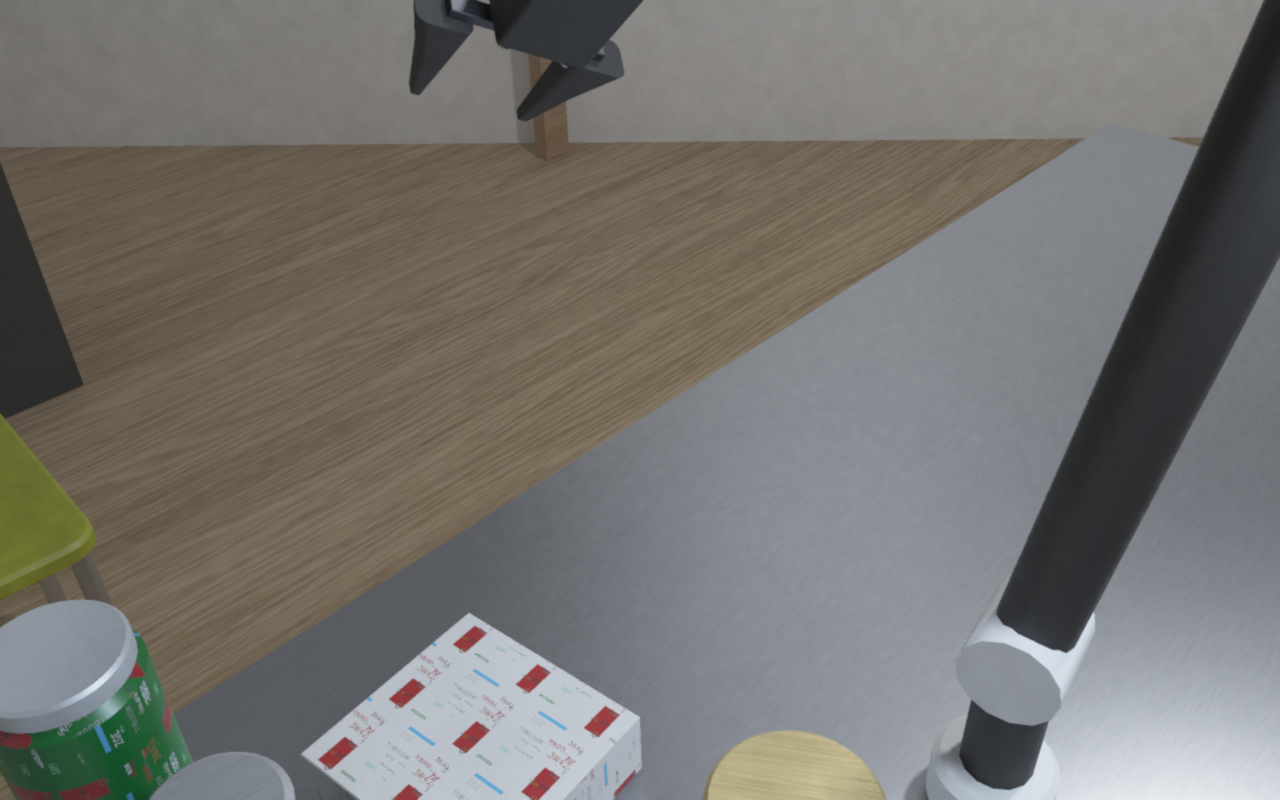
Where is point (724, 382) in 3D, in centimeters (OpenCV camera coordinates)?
(7.5, -1.5, 100.0)

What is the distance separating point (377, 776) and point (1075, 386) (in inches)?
26.58

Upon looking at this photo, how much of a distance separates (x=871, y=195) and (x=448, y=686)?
9.106ft

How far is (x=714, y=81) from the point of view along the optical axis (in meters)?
3.447

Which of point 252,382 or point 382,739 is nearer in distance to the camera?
point 382,739

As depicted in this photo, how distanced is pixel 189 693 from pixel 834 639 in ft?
4.555

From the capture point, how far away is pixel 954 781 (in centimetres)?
62.3

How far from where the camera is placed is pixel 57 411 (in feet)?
8.017

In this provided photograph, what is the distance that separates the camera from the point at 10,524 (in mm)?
1452

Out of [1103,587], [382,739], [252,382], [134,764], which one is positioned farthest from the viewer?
[252,382]

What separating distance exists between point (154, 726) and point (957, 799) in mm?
430

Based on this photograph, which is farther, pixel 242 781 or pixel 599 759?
pixel 599 759

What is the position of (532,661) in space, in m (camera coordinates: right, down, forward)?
(-0.065, 0.158, 0.681)

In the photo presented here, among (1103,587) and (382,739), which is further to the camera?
(382,739)

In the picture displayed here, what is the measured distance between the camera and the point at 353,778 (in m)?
0.617

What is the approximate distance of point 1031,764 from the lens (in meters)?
0.611

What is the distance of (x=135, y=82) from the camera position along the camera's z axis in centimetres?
349.8

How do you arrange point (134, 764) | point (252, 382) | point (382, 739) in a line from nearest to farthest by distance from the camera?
point (134, 764) < point (382, 739) < point (252, 382)

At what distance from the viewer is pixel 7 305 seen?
2329mm

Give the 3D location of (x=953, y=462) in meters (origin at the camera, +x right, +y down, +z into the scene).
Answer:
(0.251, 0.050, 0.903)

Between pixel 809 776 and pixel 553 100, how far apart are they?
365mm

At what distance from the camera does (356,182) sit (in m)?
3.365

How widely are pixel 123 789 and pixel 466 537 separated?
0.313 metres
